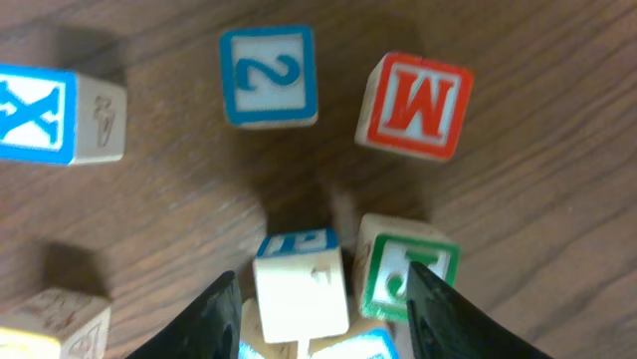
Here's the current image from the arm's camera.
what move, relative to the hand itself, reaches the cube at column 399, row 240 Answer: 2.9cm right, then 0.6cm up, then 1.9cm forward
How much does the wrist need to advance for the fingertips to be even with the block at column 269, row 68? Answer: 3.7cm
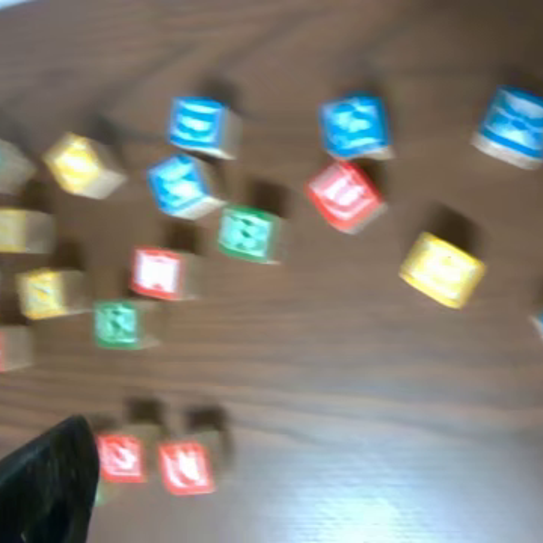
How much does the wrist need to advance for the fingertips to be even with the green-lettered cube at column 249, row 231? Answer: 21.4cm
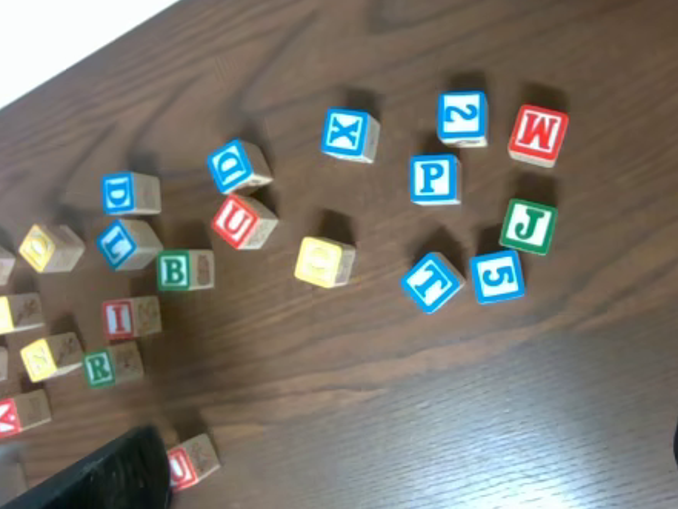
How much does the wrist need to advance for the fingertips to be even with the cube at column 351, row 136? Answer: 27.4cm
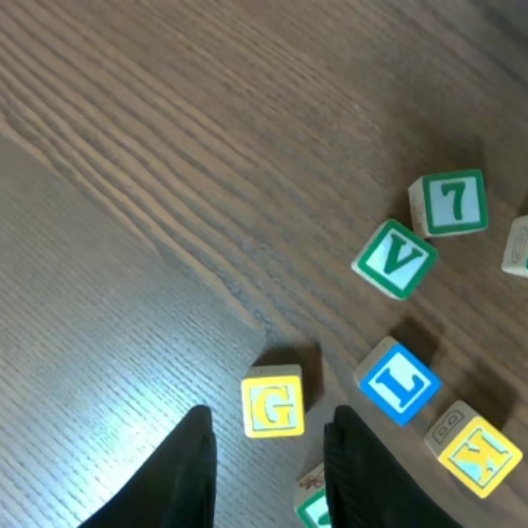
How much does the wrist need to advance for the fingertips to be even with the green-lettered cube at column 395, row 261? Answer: 14.2cm
